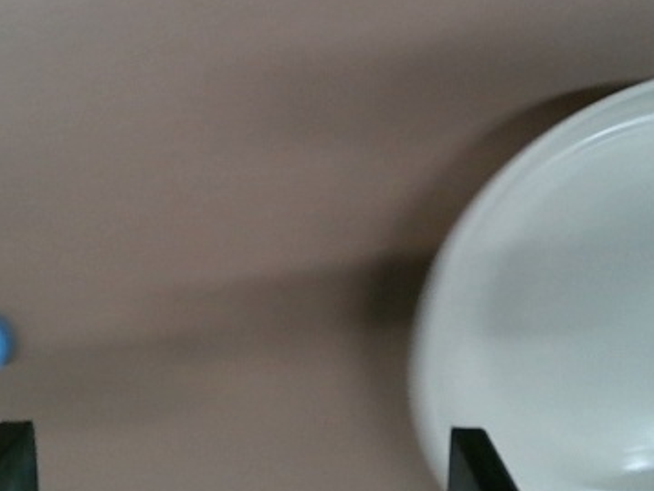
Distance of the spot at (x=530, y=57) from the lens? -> The spot at (x=530, y=57) sits about 24.0cm away.
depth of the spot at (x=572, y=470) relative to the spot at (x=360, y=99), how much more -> Roughly 5.1cm farther from the camera.
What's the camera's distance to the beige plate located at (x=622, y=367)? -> It's 28.0cm away.
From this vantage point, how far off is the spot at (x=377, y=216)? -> I'd estimate 25.6cm.
